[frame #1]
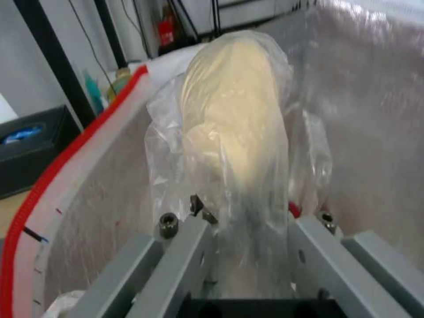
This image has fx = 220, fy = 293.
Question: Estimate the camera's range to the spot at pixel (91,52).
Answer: I'd estimate 1.008 meters.

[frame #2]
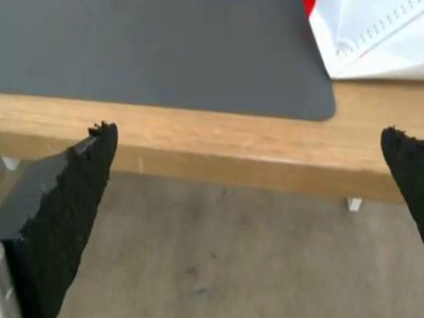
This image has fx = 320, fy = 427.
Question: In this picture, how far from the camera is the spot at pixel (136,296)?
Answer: Maybe 1.054 meters.

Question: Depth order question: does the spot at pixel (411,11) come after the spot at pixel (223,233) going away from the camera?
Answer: no

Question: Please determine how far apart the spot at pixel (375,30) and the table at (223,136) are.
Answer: Close to 0.127 meters.

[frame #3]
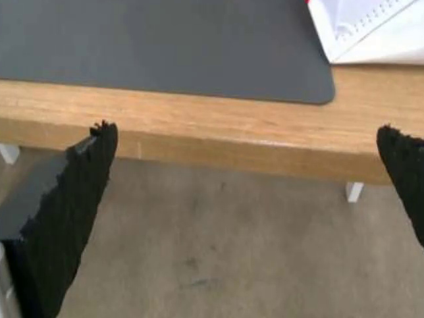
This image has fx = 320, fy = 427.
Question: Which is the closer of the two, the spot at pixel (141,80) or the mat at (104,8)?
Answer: The spot at pixel (141,80).

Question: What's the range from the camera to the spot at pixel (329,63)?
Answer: The spot at pixel (329,63) sits about 0.254 meters away.

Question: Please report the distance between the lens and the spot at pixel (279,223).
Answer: Depth: 1.158 meters.

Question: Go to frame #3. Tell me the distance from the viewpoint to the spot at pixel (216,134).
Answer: Around 0.228 meters.

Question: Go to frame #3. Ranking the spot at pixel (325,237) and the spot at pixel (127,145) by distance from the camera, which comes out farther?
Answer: The spot at pixel (325,237), by depth.

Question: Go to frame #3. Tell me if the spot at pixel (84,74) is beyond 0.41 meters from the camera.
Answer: no

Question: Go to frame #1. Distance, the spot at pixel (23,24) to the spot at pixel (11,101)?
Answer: Straight line: 0.210 meters.

